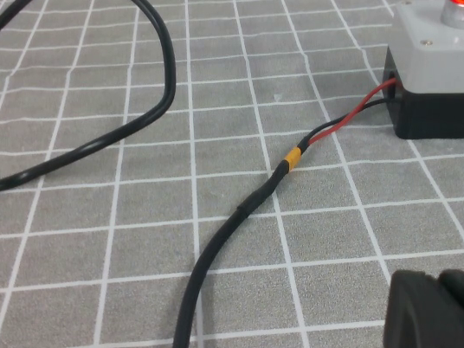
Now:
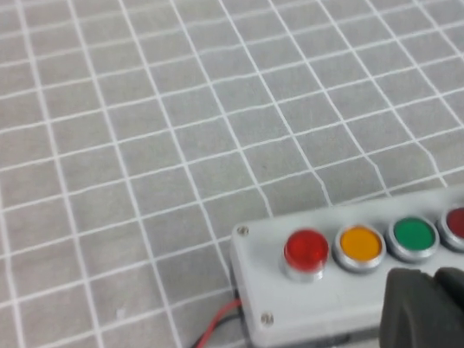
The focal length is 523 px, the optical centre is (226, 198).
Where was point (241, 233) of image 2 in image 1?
[406, 3]
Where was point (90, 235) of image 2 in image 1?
[257, 56]
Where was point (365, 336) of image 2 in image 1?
out of view
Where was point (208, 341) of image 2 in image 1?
[355, 122]
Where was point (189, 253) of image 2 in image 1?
[344, 73]
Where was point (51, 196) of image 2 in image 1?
[229, 35]
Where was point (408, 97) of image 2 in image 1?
out of view
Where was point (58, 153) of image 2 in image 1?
[238, 15]
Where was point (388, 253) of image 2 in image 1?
out of view
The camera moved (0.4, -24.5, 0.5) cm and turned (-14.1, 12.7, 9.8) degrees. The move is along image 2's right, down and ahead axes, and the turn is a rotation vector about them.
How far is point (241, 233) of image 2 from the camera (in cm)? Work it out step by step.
Match in image 1: (406, 3)
Lens distortion: small
Corrected for the turn = (406, 3) rotated by (14.1, -12.7, -9.8) degrees = (250, -170)
Shift in y = -170 - 233 = -403 px
Pixels from centre = -170 - 198 = -368 px
Depth = (focal length * move down - pixels from centre * move ahead) / shift = (523 * (-24.5) - (-368) * 0.5) / (-403) = (-12813.5 - (-184)) / (-403) = -12629.5 / (-403) = 31.3 cm
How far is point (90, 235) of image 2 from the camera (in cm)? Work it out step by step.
Match in image 1: (257, 56)
Lens distortion: small
Corrected for the turn = (257, 56) rotated by (14.1, -12.7, -9.8) degrees = (97, -92)
Shift in y = -92 - 235 = -327 px
Pixels from centre = -92 - 198 = -290 px
Depth = (focal length * move down - pixels from centre * move ahead) / shift = (523 * (-24.5) - (-290) * 0.5) / (-327) = (-12813.5 - (-145)) / (-327) = -12668.5 / (-327) = 38.7 cm
